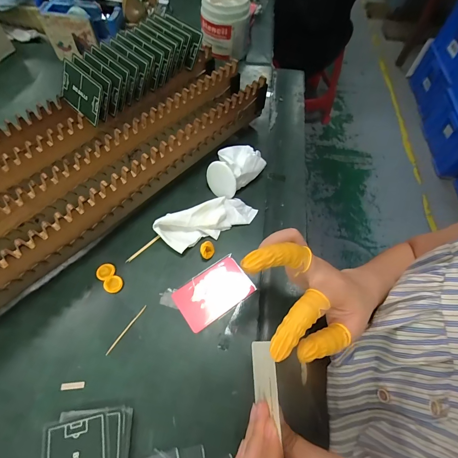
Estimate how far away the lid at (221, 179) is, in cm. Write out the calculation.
Edge pixels: (219, 160), (219, 197)
True size ≈ 4.9 cm
Apparent size = 197 - 160 = 37 px
Focal length ≈ 280 px
Distance = focal length × true size / apparent size = 280 × 4.9 / 37 = 37.1 cm
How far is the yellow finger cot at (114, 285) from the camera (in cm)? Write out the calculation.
Edge pixels: (102, 284), (123, 284)
True size ≈ 2.4 cm
Apparent size = 123 - 102 = 21 px
Distance = focal length × true size / apparent size = 280 × 2.4 / 21 = 32.0 cm
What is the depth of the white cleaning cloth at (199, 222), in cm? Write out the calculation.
Edge pixels: (162, 240), (248, 205)
True size ≈ 12.0 cm
Apparent size = √((248 - 162)² + (240 - 205)²) = 93 px
Distance = focal length × true size / apparent size = 280 × 12.0 / 93 = 36.1 cm
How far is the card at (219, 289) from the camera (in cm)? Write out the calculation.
Edge pixels: (182, 315), (243, 271)
True size ≈ 9.0 cm
Apparent size = √((243 - 182)² + (315 - 271)²) = 75 px
Distance = focal length × true size / apparent size = 280 × 9.0 / 75 = 33.6 cm
